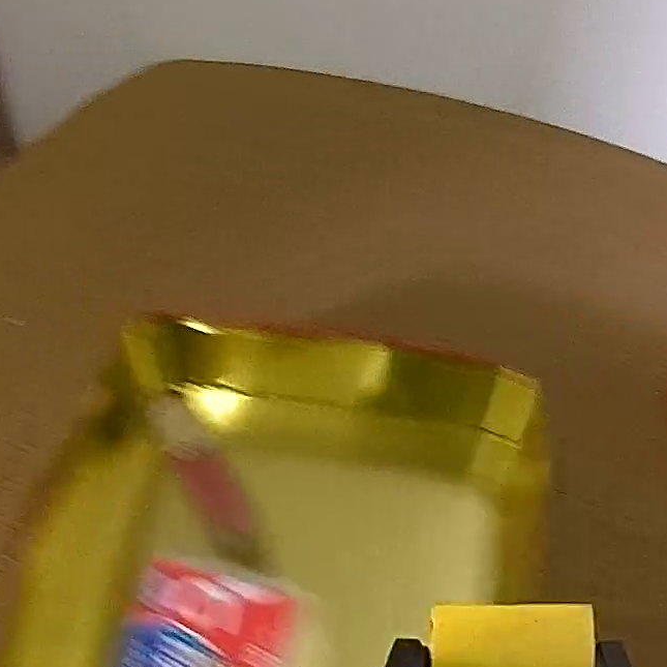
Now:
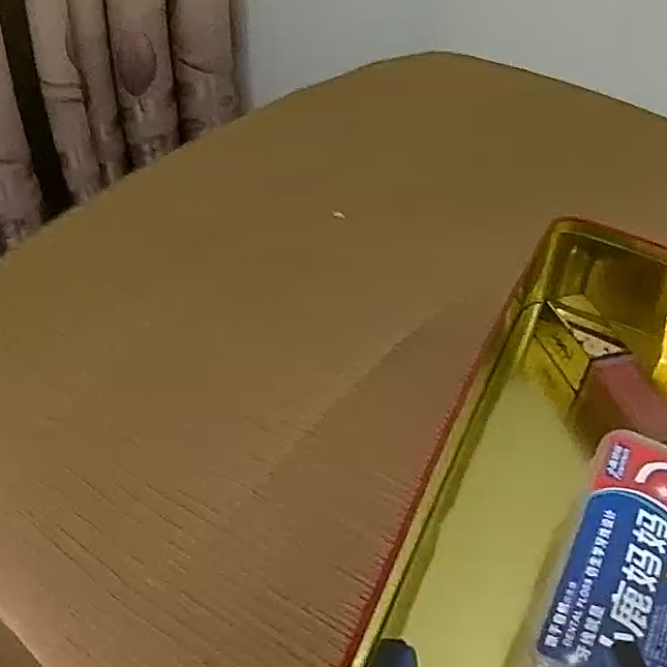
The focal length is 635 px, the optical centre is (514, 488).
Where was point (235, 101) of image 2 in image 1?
[1, 143]
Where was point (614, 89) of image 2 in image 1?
[326, 66]
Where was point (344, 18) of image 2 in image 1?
[74, 45]
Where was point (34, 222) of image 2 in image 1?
out of view
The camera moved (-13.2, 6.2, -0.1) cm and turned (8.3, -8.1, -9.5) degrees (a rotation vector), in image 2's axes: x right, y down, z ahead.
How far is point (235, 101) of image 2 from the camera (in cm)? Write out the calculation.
Match in image 1: (1, 143)
Lens distortion: too large to triangulate
Estimated depth ≈ 69.8 cm
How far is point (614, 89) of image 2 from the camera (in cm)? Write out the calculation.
Match in image 1: (326, 66)
Lens distortion: too large to triangulate
Estimated depth ≈ 50.3 cm
